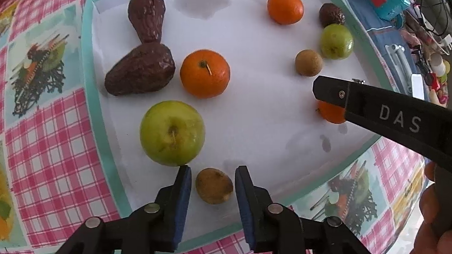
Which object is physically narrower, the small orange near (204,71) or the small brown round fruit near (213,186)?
The small brown round fruit.
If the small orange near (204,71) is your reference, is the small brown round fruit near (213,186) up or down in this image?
Down.
